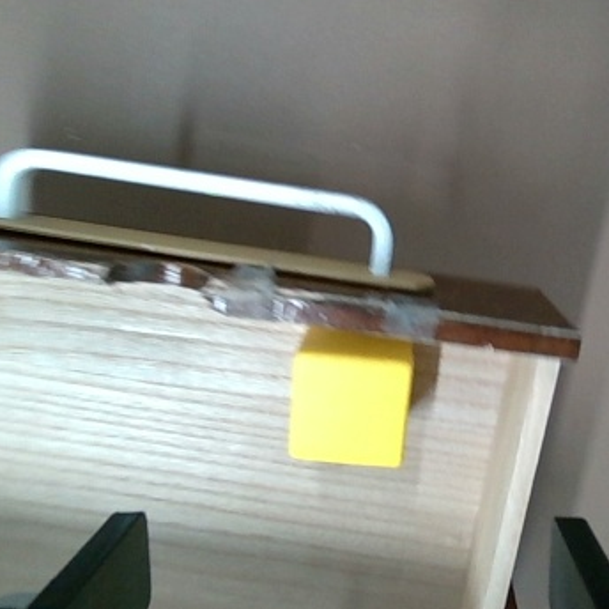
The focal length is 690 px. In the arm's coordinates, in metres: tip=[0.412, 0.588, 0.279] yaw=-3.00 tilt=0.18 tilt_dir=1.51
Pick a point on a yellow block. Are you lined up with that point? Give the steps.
Yellow block: at (351, 383)
Where the gripper would land: (383, 338)
Gap right in the image ≈ -0.012 m
Gap up in the image ≈ -0.015 m
Image right, in the arm's axes = (cos(yaw), sin(yaw)) = (cos(-3.00), sin(-3.00)) = (-0.990, -0.141)
Image up, in the arm's axes = (-sin(yaw), cos(yaw)) = (0.141, -0.990)
Move = gap right × image right + gap up × image up = -0.012 × (-0.990, -0.141) + (-0.015) × (0.141, -0.990) = (0.010, 0.017) m
Goal = tip + move = (0.412, 0.588) + (0.010, 0.017) = (0.422, 0.605) m
Distance to move = √(0.010² + 0.017²) = 0.01972 m
Lined up (within 0.02 m)? 0.01972 < 0.02, so yes
